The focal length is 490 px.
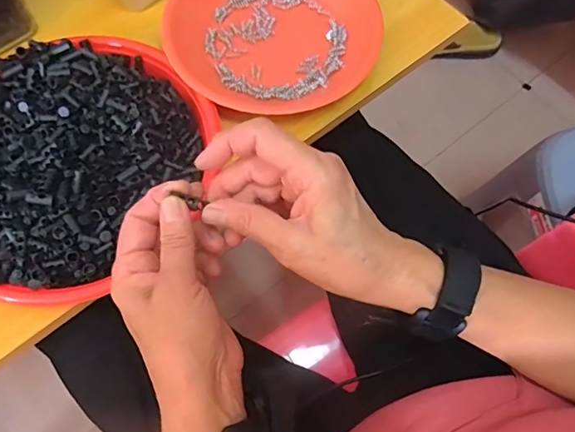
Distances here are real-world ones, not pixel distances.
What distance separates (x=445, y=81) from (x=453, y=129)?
4.31 inches

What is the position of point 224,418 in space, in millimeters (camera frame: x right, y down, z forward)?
(-36, 115, 271)

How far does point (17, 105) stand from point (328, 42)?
27.9 centimetres

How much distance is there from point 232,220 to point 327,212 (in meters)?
0.059

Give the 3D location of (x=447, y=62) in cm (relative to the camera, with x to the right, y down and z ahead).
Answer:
(35.6, -34.0, 108.9)

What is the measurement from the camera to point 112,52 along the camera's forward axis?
1.438ft

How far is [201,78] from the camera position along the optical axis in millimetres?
430

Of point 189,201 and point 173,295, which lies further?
point 189,201

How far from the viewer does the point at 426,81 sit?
1.073 meters

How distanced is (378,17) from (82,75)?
268mm

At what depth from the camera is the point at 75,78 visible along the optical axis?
415 mm

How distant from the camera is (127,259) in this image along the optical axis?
289 millimetres

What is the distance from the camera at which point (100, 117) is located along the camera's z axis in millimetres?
392

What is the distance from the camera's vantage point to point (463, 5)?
1140mm

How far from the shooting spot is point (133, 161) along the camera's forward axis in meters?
0.390

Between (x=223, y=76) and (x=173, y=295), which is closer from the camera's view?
(x=173, y=295)

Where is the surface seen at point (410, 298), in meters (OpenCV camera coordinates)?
(0.073, 0.049, 0.286)

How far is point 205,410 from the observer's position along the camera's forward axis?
26.0 cm

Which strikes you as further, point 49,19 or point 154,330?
point 49,19

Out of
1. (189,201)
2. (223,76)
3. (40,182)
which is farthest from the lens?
(223,76)

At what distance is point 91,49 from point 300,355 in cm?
37.8

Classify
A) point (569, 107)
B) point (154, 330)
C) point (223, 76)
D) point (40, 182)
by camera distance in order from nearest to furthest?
point (154, 330) → point (40, 182) → point (223, 76) → point (569, 107)

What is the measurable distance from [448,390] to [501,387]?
3.6cm
